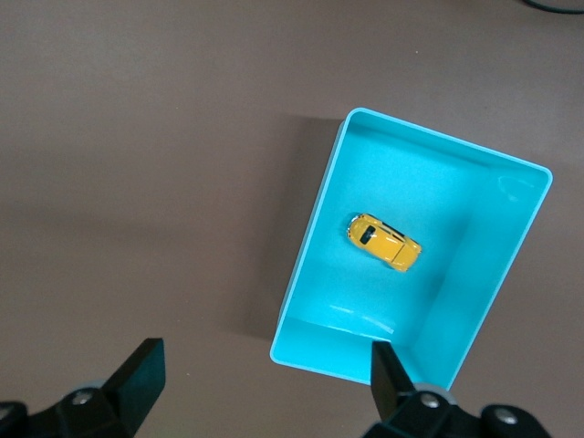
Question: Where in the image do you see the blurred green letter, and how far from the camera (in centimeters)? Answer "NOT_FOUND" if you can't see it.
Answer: NOT_FOUND

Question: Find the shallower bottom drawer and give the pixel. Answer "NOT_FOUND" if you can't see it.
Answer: NOT_FOUND

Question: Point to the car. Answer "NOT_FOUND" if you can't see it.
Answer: (383,241)

